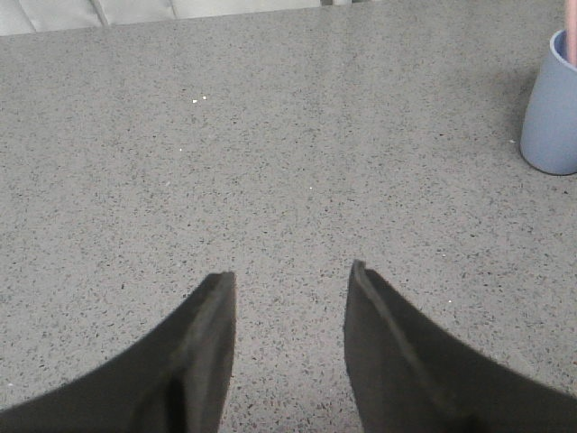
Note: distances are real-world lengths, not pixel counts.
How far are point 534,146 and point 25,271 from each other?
426 millimetres

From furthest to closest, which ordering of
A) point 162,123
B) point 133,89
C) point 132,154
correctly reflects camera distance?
point 133,89, point 162,123, point 132,154

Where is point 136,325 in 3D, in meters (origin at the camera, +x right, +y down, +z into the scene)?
(-0.108, 0.091, 0.313)

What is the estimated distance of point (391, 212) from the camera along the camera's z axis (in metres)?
0.369

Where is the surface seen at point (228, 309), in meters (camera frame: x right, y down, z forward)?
(-0.015, 0.028, 0.108)

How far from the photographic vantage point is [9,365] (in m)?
0.298

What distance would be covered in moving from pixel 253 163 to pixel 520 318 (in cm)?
24.8

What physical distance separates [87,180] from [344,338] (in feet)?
1.168

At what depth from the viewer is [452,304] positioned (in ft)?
1.029

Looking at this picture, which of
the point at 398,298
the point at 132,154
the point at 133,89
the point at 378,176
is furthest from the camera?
the point at 133,89

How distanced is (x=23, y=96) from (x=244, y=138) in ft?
0.867

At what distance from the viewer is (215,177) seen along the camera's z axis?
0.403 m

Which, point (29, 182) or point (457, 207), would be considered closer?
point (457, 207)

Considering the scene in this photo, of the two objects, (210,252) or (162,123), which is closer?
(210,252)

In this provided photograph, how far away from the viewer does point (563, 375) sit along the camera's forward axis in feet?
0.917

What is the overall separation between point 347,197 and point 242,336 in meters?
0.148

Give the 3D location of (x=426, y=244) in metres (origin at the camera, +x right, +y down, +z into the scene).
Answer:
(0.108, 0.037, 0.347)

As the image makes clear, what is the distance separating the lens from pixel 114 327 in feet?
1.026

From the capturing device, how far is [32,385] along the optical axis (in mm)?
289

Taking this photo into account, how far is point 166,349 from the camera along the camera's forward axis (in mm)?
77

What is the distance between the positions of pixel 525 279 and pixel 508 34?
0.344 meters

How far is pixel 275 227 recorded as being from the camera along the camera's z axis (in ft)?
1.193

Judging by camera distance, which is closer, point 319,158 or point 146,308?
point 146,308
